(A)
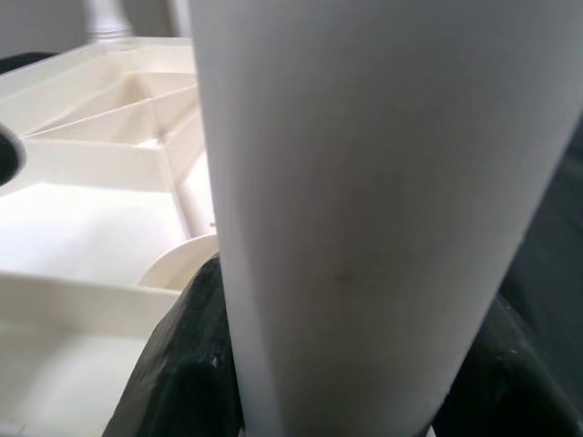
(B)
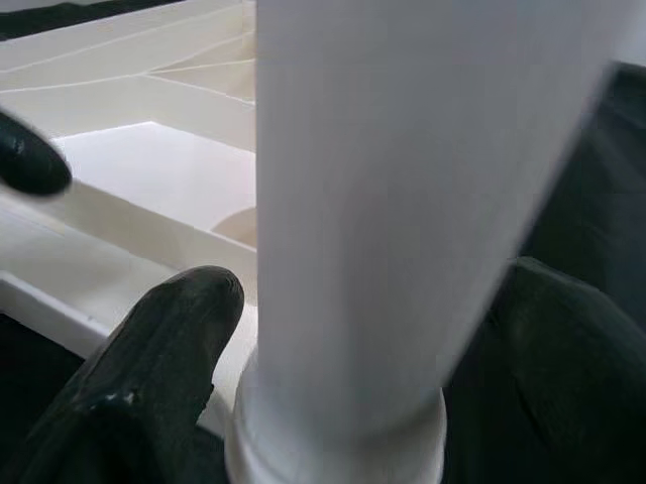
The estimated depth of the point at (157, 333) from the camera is 6 centimetres.
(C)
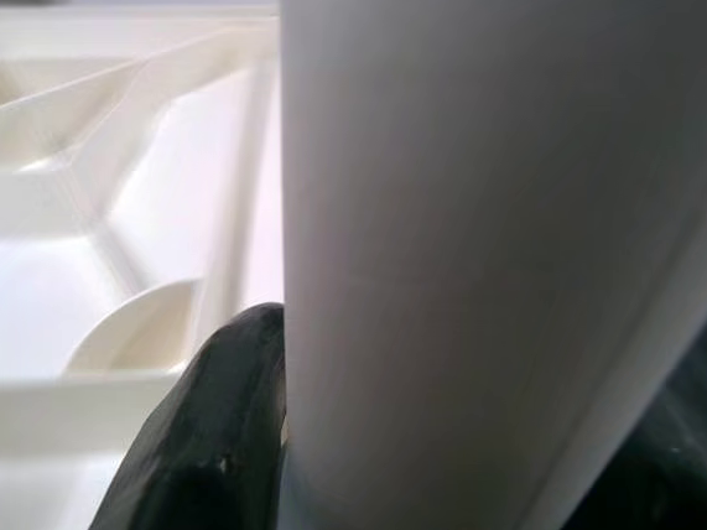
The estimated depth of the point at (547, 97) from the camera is 4 centimetres.
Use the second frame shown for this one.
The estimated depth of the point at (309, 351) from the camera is 7 centimetres.
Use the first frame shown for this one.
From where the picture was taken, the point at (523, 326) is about 6 centimetres away.
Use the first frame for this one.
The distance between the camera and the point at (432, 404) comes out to 6 centimetres.
